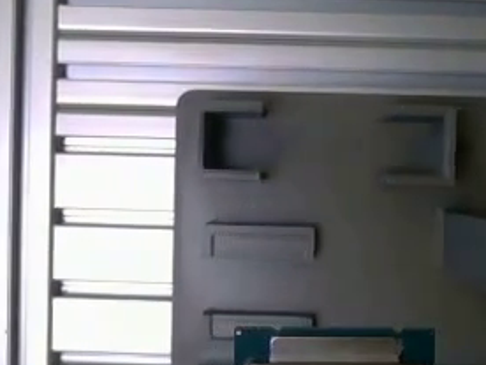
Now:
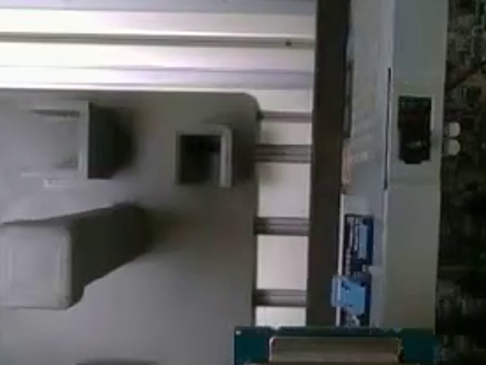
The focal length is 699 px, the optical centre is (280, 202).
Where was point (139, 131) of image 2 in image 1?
[473, 137]
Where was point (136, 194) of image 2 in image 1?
[465, 200]
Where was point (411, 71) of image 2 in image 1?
out of view
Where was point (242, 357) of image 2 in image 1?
on the gripper
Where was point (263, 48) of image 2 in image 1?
out of view
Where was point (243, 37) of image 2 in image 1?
out of view
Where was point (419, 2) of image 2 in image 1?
out of view
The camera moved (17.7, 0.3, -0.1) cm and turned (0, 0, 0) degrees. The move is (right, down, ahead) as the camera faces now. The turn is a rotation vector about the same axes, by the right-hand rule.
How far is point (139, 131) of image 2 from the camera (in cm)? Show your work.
Match in image 1: (473, 137)
Lens distortion: small
Without the rotation = (473, 137) rotated by (0, 0, 0) degrees = (473, 137)
Disparity in x = 473 - 139 = 334 px
Pixels from centre = 473 - 280 = 193 px
Depth = (focal length * move right - pixels from centre * move ahead) / disparity = (699 * 17.7 - 193 * (-0.1)) / 334 = (12372.3 - (-19.3)) / 334 = 12391.6 / 334 = 37.1 cm
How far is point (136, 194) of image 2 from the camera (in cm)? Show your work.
Match in image 1: (465, 200)
Lens distortion: small
Without the rotation = (465, 200) rotated by (0, 0, 0) degrees = (465, 200)
Disparity in x = 465 - 136 = 329 px
Pixels from centre = 465 - 280 = 185 px
Depth = (focal length * move right - pixels from centre * move ahead) / disparity = (699 * 17.7 - 185 * (-0.1)) / 329 = (12372.3 - (-18.5)) / 329 = 12390.8 / 329 = 37.7 cm
